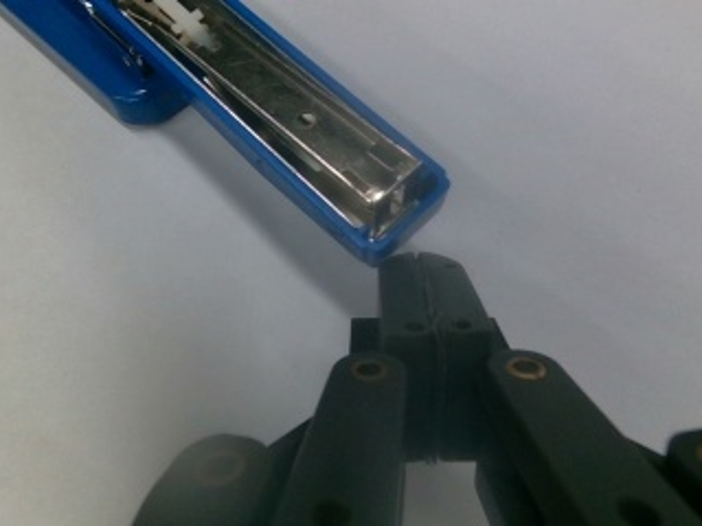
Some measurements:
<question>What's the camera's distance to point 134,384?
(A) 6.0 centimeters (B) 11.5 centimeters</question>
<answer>(B) 11.5 centimeters</answer>
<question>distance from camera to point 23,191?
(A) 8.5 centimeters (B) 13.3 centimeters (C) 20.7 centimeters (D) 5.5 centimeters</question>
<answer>(B) 13.3 centimeters</answer>
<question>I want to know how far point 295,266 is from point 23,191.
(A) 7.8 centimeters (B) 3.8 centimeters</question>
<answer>(A) 7.8 centimeters</answer>
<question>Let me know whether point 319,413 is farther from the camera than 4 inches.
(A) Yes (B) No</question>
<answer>(B) No</answer>
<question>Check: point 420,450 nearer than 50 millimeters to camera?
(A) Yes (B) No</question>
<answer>(B) No</answer>
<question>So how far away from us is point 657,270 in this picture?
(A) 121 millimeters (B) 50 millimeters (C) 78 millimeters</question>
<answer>(A) 121 millimeters</answer>
